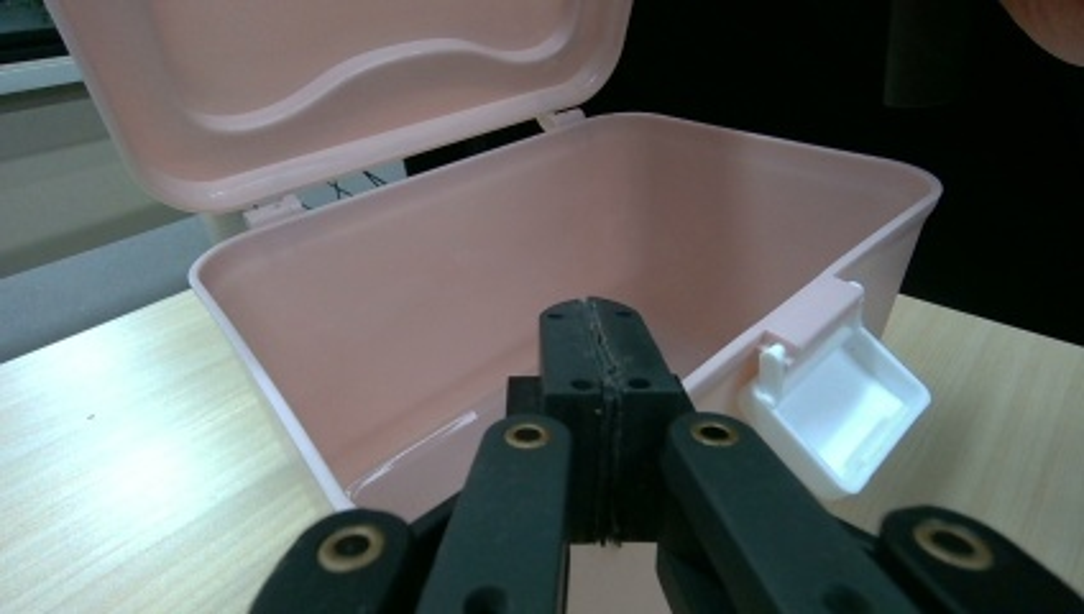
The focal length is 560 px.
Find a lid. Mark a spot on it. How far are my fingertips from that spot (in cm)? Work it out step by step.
Where the fingertips would meet: at (589, 344), depth ≈ 11.4 cm
Lid: at (262, 95), depth ≈ 20.0 cm
Forward = object depth - fingertip depth = 20.0 - 11.4 = 8.6 cm
Right of the fingertips ≈ -11.1 cm
Down from the fingertips ≈ -8.4 cm
Total distance = sqrt(forward^2 + right^2 + down^2) = sqrt(8.6^2 + (-11.1)^2 + (-8.4)^2) = 16.4 cm
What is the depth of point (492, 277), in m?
0.273
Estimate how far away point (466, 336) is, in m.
0.275
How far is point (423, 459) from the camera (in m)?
0.262
